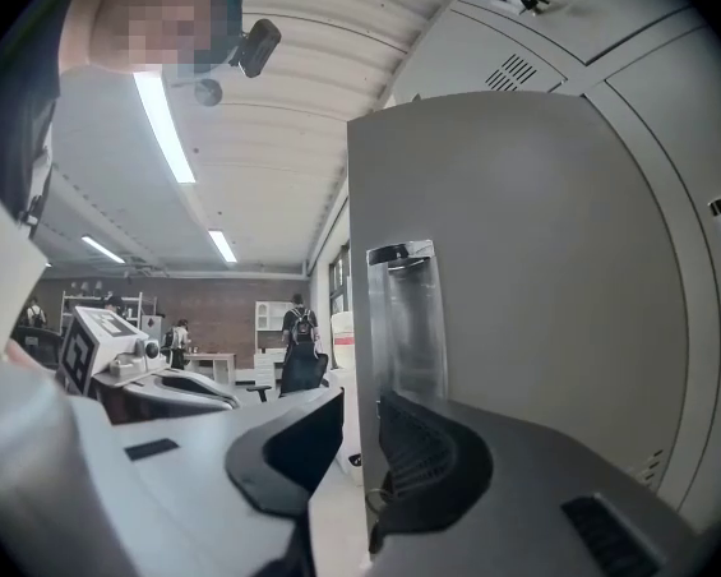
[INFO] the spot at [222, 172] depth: 1.74 meters
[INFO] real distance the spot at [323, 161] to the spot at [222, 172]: 1.16 meters
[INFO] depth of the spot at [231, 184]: 1.94 meters
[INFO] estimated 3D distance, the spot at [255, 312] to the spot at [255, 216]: 2.15 meters
